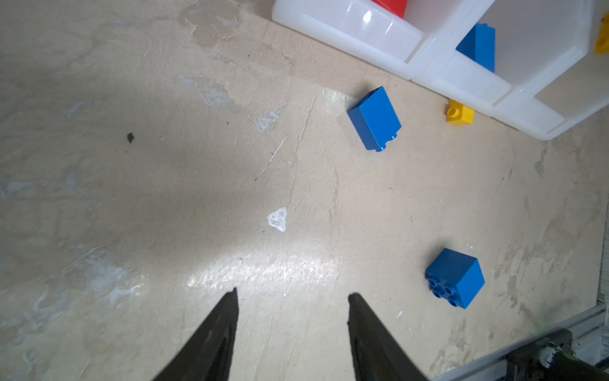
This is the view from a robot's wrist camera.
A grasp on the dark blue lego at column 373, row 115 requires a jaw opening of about 36 mm.
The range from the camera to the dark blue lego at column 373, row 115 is 176 mm.
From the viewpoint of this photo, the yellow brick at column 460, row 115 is 222 mm away.
